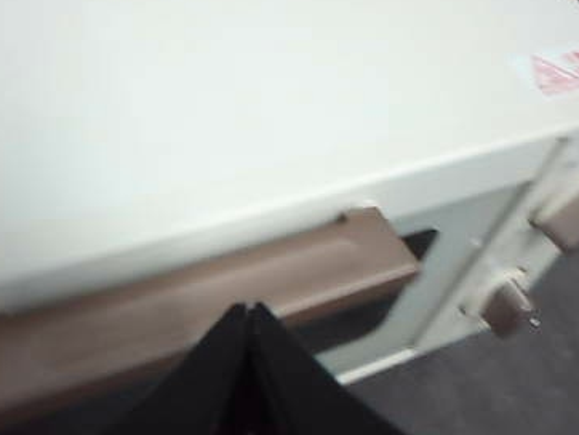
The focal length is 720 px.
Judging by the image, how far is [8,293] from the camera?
0.584ft

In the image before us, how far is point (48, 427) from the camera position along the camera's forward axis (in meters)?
0.255

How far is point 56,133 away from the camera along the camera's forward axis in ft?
0.677

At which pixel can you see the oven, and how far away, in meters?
(122, 37), 0.239 meters

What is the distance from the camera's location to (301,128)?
23.0cm

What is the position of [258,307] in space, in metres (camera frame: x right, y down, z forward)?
(-0.006, 0.016, 0.130)

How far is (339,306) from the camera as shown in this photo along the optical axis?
8.57 inches

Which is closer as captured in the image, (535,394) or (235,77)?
(235,77)

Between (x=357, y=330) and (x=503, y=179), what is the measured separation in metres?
0.107

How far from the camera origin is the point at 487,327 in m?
0.419

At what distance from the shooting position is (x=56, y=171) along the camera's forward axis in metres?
0.198

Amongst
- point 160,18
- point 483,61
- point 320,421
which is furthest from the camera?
point 483,61

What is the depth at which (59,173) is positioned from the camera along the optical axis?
0.649ft

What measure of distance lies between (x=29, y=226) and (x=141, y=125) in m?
0.049

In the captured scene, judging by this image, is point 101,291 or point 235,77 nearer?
point 101,291

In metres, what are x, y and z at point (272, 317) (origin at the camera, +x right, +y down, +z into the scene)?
(-0.003, 0.017, 0.124)

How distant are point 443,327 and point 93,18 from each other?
24.0 cm

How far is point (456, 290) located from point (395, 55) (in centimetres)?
13.2
